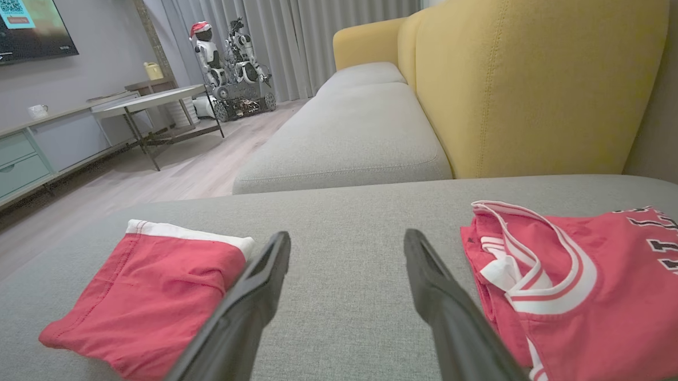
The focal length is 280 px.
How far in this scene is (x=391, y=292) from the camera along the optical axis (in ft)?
0.860

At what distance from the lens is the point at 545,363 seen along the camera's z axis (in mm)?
162

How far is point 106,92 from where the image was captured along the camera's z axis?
2630mm

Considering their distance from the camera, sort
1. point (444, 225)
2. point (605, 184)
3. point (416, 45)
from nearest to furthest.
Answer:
1. point (444, 225)
2. point (605, 184)
3. point (416, 45)

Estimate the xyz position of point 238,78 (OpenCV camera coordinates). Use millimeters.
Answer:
(-1154, -1290, 3387)

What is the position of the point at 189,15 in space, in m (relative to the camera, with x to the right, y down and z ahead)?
(-1.795, -2.106, 3.548)

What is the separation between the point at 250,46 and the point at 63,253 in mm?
3306

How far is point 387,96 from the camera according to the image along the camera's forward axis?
1.188 m

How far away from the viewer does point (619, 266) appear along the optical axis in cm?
20.5

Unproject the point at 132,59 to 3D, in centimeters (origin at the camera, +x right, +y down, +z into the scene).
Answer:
(-210.5, -133.8, 296.4)

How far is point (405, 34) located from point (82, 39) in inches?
107.16

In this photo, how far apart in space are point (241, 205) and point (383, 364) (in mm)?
382

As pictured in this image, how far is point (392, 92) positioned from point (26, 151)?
2.259 meters

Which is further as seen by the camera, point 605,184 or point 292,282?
point 605,184

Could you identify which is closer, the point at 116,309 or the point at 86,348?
the point at 86,348

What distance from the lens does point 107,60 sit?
8.830 feet

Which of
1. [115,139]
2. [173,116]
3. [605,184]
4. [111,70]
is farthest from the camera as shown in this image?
[173,116]

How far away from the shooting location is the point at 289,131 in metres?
0.941

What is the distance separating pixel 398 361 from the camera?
0.207 meters

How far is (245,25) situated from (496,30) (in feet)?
12.170

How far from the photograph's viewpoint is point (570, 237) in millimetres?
257

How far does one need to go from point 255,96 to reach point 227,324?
144.14 inches

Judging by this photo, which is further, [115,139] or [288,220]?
[115,139]
